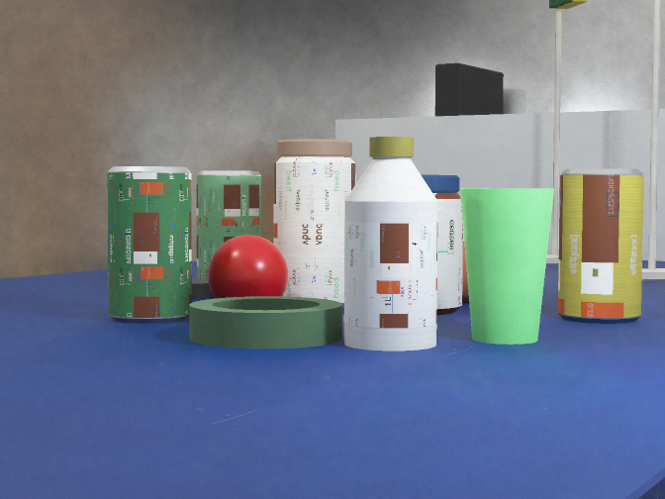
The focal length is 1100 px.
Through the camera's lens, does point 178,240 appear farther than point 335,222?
No

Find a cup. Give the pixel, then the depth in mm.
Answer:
(506, 260), 744 mm

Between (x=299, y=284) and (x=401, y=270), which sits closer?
(x=401, y=270)

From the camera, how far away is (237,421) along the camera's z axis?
0.505m

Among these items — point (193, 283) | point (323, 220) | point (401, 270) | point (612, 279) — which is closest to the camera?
point (401, 270)

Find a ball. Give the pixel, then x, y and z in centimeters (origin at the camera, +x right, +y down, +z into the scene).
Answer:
(247, 268), at (-6.8, 1.5, 87.9)

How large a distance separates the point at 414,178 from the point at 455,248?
0.669 ft

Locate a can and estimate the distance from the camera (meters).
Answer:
[149, 244], 0.851 meters

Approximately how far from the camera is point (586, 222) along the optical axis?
0.864 meters

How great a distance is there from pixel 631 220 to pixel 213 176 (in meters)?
0.425

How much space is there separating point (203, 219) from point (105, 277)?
0.752 ft

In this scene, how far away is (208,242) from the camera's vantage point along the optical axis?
1.101m

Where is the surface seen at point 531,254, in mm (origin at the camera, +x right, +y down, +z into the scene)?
(135, 4, 746)

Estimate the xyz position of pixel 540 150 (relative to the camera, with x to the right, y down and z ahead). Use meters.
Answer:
(0.320, -0.151, 1.688)

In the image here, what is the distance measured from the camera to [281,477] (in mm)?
408

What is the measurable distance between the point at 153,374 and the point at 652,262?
80.0 cm

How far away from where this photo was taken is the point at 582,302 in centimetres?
86.9

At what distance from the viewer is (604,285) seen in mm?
862

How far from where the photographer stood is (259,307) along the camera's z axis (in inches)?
32.15

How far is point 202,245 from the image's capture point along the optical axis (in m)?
1.107
